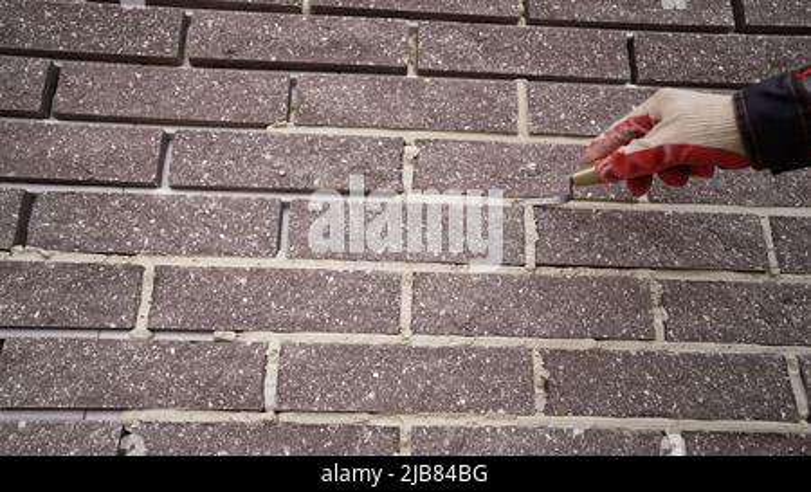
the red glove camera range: 72 cm.
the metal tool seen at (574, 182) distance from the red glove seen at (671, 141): 12 cm.
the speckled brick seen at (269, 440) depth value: 78 cm.
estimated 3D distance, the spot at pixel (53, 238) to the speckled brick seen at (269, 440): 29 cm.
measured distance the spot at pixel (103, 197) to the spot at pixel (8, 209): 9 cm.
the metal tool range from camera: 81 cm.
